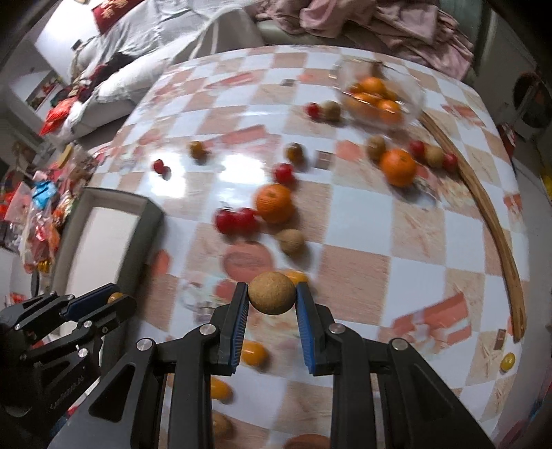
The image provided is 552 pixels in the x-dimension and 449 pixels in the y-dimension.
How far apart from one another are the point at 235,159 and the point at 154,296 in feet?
0.61

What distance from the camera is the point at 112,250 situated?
0.772ft

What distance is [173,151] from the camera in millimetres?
273

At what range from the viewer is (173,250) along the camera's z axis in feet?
0.72

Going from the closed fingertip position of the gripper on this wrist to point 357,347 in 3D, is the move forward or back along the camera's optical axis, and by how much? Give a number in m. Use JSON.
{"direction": "back", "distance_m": 0.066}

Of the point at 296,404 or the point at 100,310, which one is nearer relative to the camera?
the point at 100,310

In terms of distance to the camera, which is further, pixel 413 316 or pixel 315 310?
pixel 413 316

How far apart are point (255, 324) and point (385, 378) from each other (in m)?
0.14

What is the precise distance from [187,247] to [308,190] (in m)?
0.14

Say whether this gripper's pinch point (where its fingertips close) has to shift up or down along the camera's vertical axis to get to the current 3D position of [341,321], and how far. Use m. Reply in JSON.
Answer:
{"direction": "down", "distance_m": 0.037}

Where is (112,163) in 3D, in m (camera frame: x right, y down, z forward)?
(-0.306, -0.141, 0.310)

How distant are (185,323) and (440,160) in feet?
1.08

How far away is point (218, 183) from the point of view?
0.23 metres

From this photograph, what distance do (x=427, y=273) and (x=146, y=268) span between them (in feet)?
0.99

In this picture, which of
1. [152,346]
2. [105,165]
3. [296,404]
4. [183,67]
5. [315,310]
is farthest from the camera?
[183,67]

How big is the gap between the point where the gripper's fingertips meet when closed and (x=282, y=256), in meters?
0.07

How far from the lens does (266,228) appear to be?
20.6 centimetres

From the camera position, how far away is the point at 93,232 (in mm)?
259

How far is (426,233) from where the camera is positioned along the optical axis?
172mm

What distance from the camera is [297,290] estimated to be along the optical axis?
112 mm

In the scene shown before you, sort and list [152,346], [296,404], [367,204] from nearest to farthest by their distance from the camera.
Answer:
[152,346] → [296,404] → [367,204]

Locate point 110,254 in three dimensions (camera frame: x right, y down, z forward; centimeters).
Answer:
(-22.3, 2.6, 23.4)

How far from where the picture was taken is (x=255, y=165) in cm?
23.3

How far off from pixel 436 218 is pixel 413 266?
6.1 cm

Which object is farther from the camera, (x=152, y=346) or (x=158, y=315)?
(x=158, y=315)

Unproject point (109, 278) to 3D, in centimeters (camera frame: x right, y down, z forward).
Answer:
(-21.6, 5.8, 22.1)

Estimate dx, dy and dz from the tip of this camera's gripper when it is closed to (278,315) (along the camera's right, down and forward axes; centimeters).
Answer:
(0.6, 3.4, 4.8)
